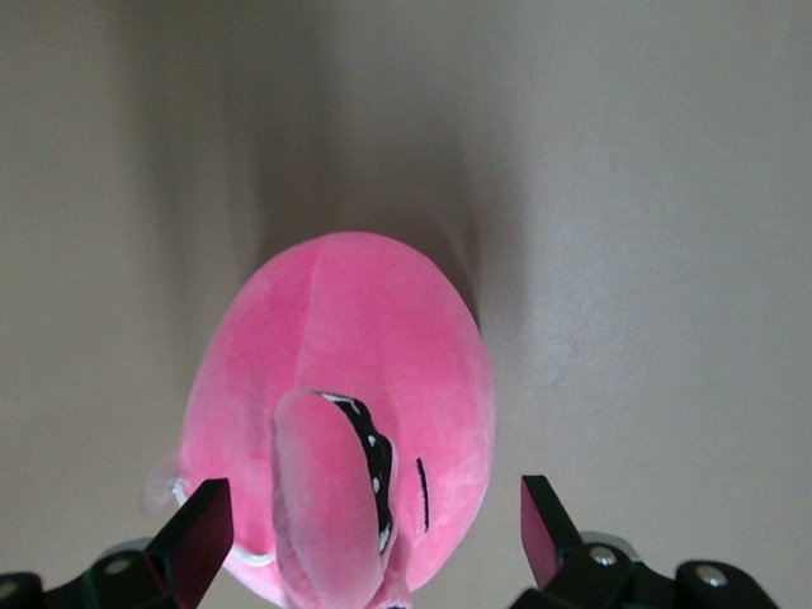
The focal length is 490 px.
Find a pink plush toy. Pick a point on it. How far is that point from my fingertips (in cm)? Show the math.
Where the fingertips would meet: at (376, 485), depth ~ 16.4 cm
Pink plush toy: at (343, 399), depth ~ 16.2 cm
Ahead = object depth - fingertip depth = 16.2 - 16.4 = -0.2 cm
Right of the fingertips ~ -1.1 cm
Down from the fingertips ~ -2.9 cm
Total distance = sqrt(ahead**2 + right**2 + down**2) = sqrt((-0.2)**2 + (-1.1)**2 + (-2.9)**2) = 3.1 cm
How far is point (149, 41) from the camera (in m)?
0.306
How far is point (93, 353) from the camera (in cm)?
35.1
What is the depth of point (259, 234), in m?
0.314
